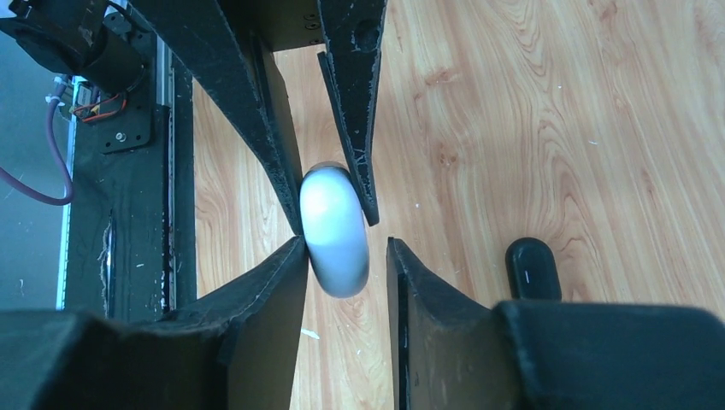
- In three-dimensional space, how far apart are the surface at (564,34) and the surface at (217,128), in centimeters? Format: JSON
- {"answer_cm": 38.6}
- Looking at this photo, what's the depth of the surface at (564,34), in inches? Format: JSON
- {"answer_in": 14.7}
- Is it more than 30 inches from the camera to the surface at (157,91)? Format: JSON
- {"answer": false}
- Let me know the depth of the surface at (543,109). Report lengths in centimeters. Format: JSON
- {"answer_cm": 35.9}
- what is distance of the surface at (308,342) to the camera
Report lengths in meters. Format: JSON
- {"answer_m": 0.346}
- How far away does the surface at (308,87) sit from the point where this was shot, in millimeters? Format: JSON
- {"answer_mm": 411}
